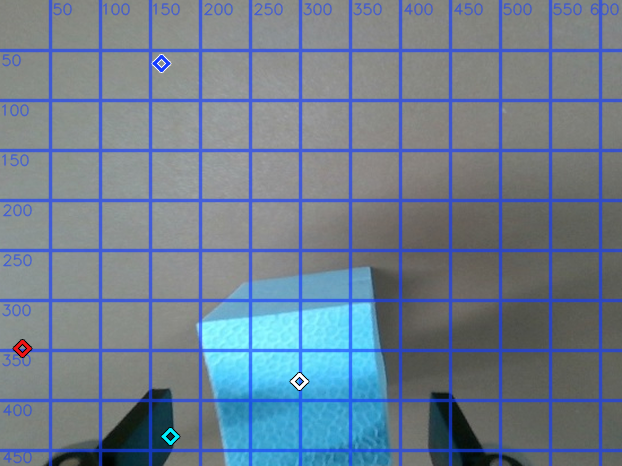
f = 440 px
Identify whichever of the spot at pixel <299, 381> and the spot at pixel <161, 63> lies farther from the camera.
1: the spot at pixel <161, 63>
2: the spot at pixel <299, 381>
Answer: 1
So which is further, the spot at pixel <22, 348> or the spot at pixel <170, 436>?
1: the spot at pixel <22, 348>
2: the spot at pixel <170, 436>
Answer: 1
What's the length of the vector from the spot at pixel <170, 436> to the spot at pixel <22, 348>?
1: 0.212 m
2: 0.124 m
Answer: 2
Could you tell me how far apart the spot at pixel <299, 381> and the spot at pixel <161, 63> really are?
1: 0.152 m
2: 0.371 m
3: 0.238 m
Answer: 1
